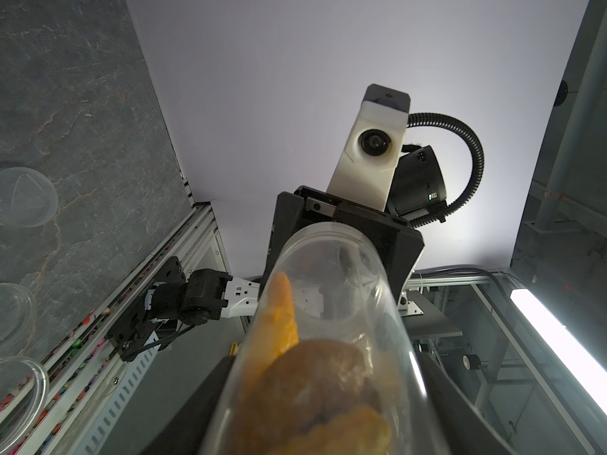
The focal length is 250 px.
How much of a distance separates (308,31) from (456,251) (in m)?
0.684

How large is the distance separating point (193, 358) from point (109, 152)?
1.521ft

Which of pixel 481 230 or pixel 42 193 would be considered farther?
pixel 481 230

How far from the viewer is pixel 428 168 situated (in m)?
0.221

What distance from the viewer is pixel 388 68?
56.4 cm

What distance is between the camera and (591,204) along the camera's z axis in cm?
164.9

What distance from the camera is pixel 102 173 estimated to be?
41.4cm

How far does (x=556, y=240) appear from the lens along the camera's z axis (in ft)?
6.282

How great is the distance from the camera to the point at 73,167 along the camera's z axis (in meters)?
0.369

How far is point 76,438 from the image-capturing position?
35.8 centimetres

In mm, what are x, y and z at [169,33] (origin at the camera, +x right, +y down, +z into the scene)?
(-279, -381, 549)

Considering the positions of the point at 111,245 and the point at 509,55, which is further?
the point at 509,55

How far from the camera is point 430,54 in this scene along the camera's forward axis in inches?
21.46

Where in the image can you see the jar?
[329,298]

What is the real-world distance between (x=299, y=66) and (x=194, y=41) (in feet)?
0.748

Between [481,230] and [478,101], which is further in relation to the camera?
[481,230]

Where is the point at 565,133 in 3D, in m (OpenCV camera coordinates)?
(1.749, -0.586, 1.589)

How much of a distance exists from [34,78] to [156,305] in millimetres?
342
